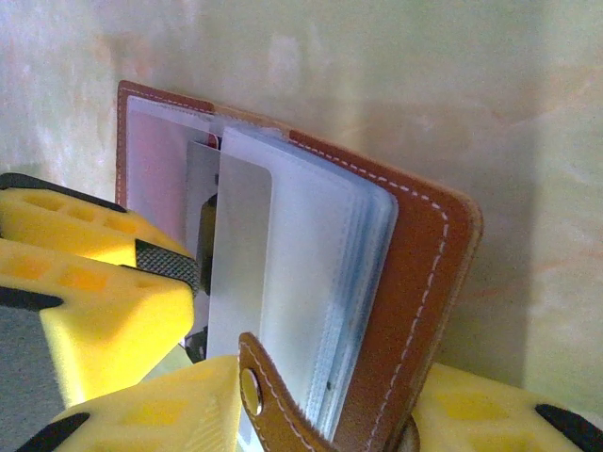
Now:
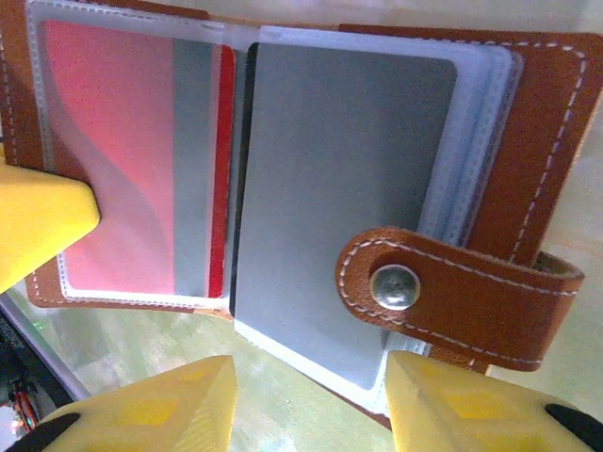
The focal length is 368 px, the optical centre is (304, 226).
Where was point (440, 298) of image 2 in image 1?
moved
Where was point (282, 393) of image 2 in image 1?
hidden
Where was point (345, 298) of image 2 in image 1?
moved
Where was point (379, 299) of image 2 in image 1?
moved
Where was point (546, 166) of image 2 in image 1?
moved
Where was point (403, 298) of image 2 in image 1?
moved
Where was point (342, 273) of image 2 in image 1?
moved
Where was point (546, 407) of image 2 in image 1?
on the gripper
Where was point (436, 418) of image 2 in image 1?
on the gripper
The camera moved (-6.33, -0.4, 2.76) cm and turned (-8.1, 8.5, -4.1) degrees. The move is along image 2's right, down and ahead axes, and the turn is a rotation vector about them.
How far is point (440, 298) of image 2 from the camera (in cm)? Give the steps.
Same point in image 1: it moved, so can't triangulate
Depth ≈ 7.1 cm
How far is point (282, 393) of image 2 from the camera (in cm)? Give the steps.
Same point in image 1: hidden, so can't triangulate
Depth ≈ 13.9 cm
